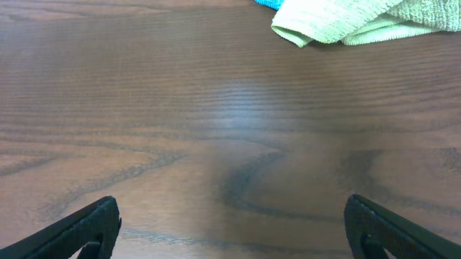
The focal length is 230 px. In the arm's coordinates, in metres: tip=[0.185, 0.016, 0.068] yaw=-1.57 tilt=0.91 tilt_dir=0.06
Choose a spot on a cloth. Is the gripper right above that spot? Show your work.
Cloth: pixel (356, 21)
Spot straight below the gripper: (237, 229)
Error right in the image ≈ 0.110 m
Error up in the image ≈ 0.171 m
Image right, in the arm's axes = (cos(yaw), sin(yaw)) = (cos(-1.57), sin(-1.57)) = (0.001, -1.000)
Image up, in the arm's axes = (-sin(yaw), cos(yaw)) = (1.000, 0.001)
Move = error right · image right + error up · image up = 0.110 · (0.001, -1.000) + 0.171 · (1.000, 0.001) = (0.171, -0.110) m
Target = tip + move = (0.185, 0.016) + (0.171, -0.110) = (0.356, -0.094) m
Distance to move = √(0.171² + (-0.110)²) = 0.203 m
Lined up (within 0.02 m)? 0.203 ≥ 0.02, so no
